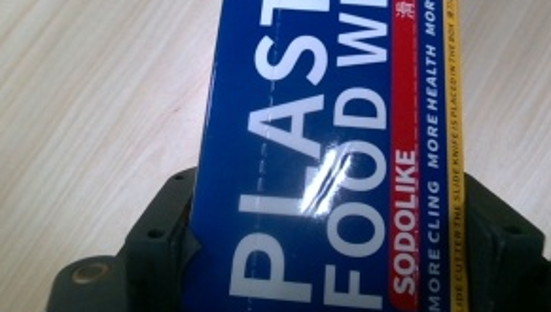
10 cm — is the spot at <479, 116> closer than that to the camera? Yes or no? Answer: no
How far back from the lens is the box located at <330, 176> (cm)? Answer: 8.3 cm
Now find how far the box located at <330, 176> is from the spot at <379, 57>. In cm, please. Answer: 2.9 cm
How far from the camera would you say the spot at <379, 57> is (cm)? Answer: 9.0 cm
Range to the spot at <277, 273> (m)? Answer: 0.078 m
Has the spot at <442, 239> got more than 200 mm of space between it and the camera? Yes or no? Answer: no
